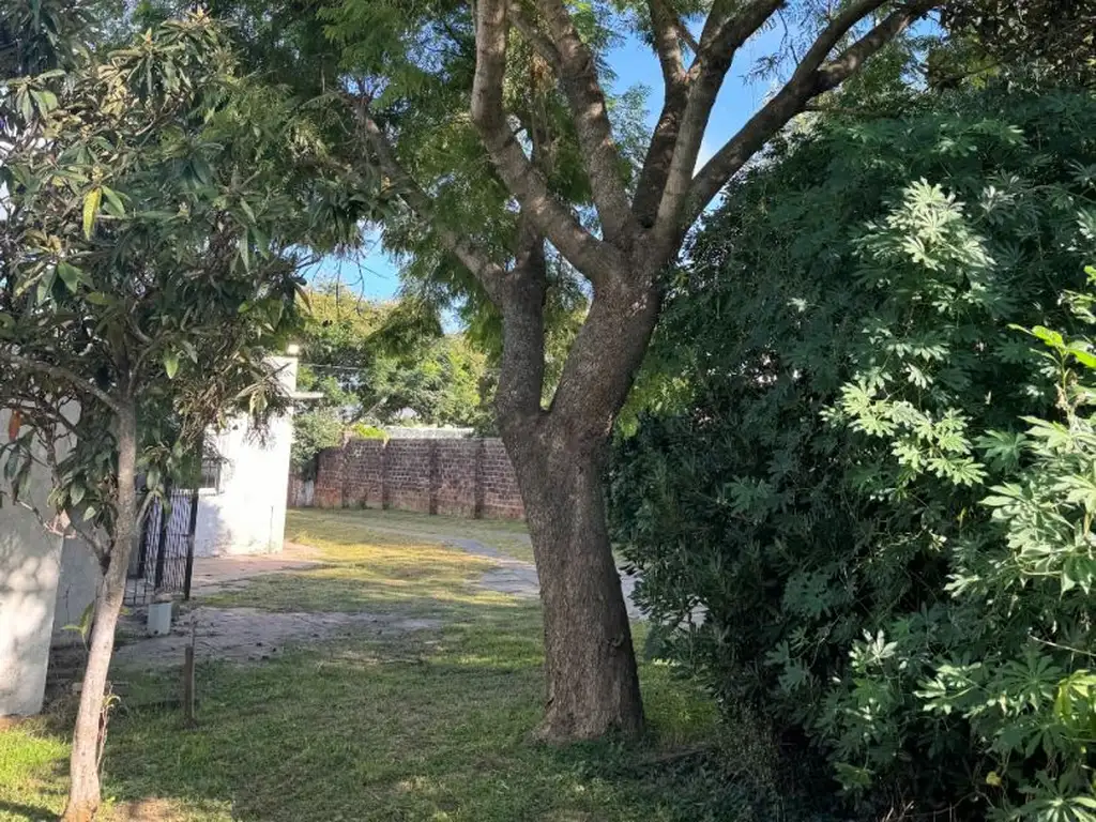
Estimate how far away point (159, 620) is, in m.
10.133
